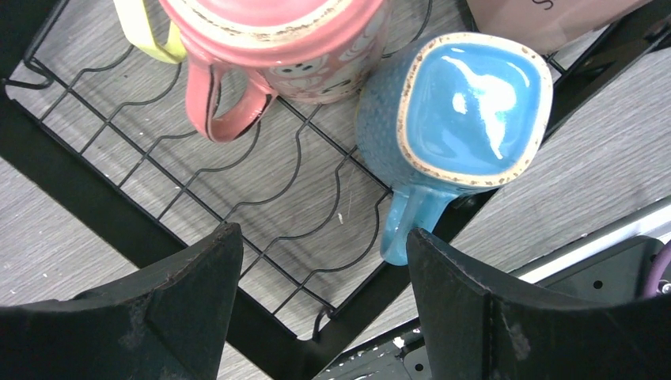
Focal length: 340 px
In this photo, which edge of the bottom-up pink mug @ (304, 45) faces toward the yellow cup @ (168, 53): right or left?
left

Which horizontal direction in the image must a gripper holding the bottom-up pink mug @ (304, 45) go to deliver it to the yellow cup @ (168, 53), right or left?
left

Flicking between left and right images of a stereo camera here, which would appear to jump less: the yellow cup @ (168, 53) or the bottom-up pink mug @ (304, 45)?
the yellow cup

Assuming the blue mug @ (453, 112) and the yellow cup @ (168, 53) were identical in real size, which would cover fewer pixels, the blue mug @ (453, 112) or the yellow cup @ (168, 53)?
the yellow cup

